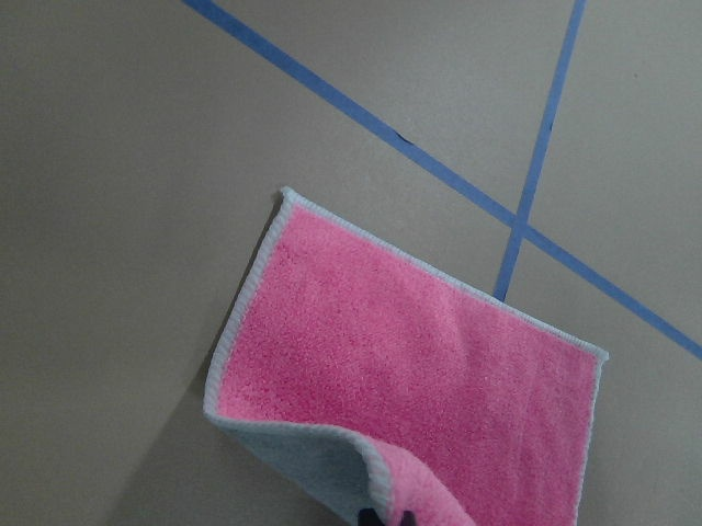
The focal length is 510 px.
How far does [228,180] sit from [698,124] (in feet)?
1.382

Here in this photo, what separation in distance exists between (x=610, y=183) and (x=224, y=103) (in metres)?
0.286

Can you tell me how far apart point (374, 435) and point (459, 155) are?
0.176 meters

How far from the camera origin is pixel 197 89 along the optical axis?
0.251 metres

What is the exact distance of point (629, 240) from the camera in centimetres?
38.0

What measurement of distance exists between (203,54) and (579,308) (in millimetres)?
281

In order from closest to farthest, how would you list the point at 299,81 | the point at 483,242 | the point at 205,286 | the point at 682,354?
1. the point at 205,286
2. the point at 299,81
3. the point at 483,242
4. the point at 682,354

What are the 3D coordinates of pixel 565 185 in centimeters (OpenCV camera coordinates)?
(15.1, -5.6, 35.7)

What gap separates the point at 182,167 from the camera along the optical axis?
243mm

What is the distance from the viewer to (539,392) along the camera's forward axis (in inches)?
12.31

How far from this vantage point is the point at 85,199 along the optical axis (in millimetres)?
222

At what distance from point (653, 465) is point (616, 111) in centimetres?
26.4

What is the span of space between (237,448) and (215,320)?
60 millimetres

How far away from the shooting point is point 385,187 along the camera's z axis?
0.291 metres

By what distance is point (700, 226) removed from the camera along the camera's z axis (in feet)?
1.392

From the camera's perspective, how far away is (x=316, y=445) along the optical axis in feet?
0.620

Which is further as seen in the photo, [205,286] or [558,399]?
[558,399]

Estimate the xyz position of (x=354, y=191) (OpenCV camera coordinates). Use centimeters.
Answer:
(0.2, -4.1, 28.2)

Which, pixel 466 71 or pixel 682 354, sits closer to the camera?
pixel 466 71

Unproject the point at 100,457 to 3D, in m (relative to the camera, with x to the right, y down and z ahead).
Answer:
(-0.105, 0.080, 0.212)

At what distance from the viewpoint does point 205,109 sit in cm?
25.2

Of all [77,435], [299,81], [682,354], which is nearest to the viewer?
[77,435]

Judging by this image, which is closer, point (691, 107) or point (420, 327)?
point (420, 327)
